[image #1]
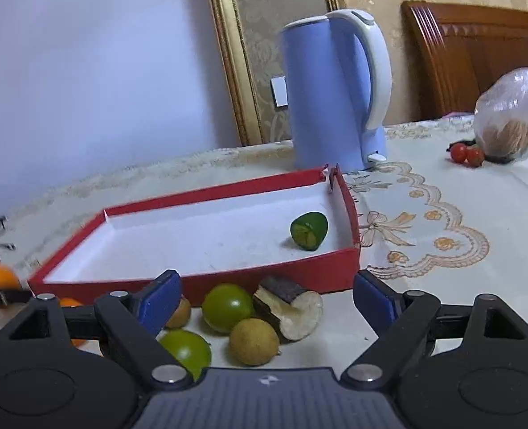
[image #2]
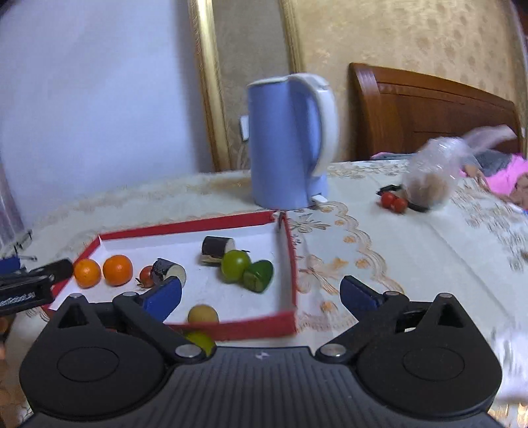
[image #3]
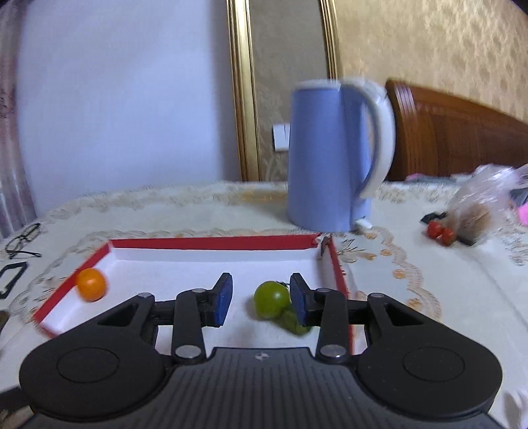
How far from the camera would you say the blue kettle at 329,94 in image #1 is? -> About 0.439 m.
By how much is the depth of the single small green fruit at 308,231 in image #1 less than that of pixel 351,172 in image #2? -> 0.292 m.
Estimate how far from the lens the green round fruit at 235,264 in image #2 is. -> About 0.272 m.
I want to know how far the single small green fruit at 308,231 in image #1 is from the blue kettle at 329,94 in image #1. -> About 0.240 m.
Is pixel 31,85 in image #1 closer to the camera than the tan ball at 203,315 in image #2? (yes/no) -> No.
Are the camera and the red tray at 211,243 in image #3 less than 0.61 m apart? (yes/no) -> Yes.
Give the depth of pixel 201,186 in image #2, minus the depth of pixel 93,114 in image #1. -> -0.411 m.
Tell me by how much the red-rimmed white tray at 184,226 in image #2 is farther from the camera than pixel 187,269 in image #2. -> About 0.052 m.
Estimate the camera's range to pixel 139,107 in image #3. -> About 0.874 m.
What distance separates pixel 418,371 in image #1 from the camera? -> About 0.055 m.
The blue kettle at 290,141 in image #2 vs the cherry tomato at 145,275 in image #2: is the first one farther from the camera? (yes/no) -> Yes.
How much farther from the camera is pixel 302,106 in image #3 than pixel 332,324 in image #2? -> 0.131 m.
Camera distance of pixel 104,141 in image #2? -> About 0.906 m.
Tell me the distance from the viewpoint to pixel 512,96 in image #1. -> About 0.324 m.
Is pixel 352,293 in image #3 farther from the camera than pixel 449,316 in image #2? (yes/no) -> Yes.
